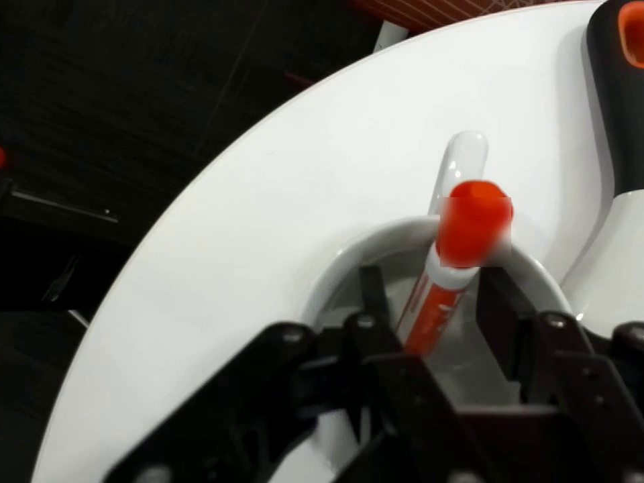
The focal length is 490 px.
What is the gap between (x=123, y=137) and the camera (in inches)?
42.70

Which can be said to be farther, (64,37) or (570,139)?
(64,37)

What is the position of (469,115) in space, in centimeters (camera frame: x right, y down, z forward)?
(8.0, -6.8, 26.2)

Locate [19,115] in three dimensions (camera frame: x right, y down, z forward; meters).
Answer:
(-0.664, -0.278, 1.111)

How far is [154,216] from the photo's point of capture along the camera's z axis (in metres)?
1.051

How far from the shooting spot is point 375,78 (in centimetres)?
26.8

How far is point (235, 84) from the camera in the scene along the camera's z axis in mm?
1079

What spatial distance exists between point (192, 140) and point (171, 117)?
2.82 inches

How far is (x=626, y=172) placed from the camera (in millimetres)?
238

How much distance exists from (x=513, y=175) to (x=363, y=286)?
0.147 metres

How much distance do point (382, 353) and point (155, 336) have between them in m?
0.179

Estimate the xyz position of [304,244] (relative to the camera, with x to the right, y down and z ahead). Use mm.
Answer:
(-9, 2, 257)

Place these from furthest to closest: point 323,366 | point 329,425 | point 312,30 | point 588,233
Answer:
point 312,30 > point 588,233 > point 329,425 > point 323,366

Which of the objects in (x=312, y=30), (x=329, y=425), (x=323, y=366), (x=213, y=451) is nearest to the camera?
(x=213, y=451)

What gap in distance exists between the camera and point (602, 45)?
0.823ft

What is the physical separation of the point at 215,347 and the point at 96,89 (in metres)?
1.036

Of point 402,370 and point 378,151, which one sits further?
point 378,151

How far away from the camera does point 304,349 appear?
0.115 m

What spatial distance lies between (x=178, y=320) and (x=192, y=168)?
85.0cm

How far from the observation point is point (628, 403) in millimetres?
87

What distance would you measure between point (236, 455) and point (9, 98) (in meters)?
1.283

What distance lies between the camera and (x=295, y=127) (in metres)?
0.266

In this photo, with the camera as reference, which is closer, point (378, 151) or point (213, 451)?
point (213, 451)
